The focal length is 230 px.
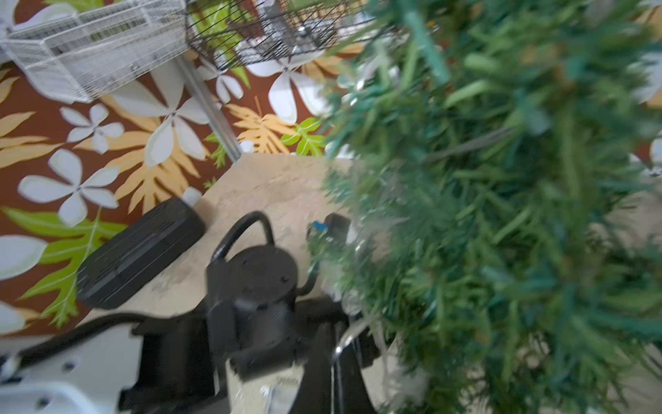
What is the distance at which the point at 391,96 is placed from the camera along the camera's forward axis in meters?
0.065

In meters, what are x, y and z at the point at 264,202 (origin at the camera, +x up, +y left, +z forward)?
(0.010, 0.165, 0.591)

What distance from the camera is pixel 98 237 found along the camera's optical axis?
542 millimetres

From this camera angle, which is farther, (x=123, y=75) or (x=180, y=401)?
(x=123, y=75)

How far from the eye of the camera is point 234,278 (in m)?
0.175

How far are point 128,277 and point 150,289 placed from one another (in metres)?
0.047

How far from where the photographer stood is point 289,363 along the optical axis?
219mm

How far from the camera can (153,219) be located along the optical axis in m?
0.549

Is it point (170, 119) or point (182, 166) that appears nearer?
point (170, 119)

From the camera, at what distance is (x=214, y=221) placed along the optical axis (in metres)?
0.598

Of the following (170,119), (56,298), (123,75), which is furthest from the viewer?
(170,119)

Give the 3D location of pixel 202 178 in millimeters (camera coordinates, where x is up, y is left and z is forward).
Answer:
(85, 410, 752)

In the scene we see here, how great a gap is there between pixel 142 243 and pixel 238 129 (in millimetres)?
420

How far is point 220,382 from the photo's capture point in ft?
0.614

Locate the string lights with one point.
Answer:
(349, 332)

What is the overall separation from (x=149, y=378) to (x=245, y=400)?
0.203 m

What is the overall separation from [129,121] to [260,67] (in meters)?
0.342

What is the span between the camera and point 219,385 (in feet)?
0.613
